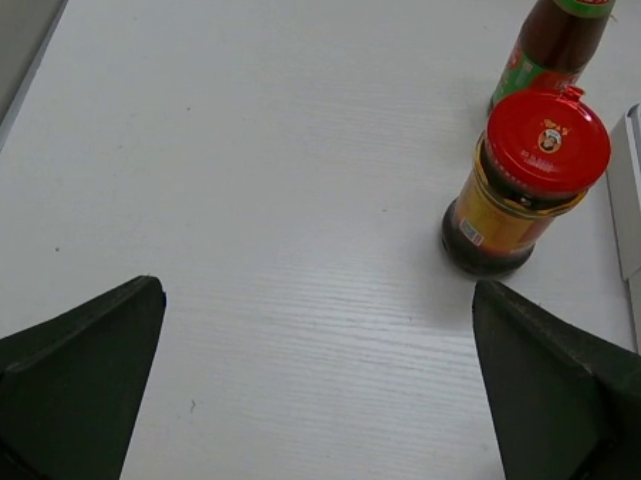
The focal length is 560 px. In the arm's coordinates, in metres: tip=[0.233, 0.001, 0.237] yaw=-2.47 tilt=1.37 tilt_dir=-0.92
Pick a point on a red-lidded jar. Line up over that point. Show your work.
Red-lidded jar: at (542, 151)
Where the gripper would land: (304, 423)
Offset right in the image ≈ 0.118 m
Offset up in the image ≈ 0.115 m
Image right, in the arm's axes = (cos(yaw), sin(yaw)) = (cos(-2.47), sin(-2.47)) = (-0.783, -0.622)
Image up, in the arm's axes = (-sin(yaw), cos(yaw)) = (0.622, -0.783)
Move = offset right × image right + offset up × image up = 0.118 × (-0.783, -0.622) + 0.115 × (0.622, -0.783) = (-0.021, -0.163) m
Target = tip + move = (0.233, 0.001) + (-0.021, -0.163) = (0.212, -0.162) m
Length of the move = √((-0.021)² + (-0.163)²) = 0.164 m
Lined up before the move (within 0.02 m)? 0.164 ≥ 0.02, so no
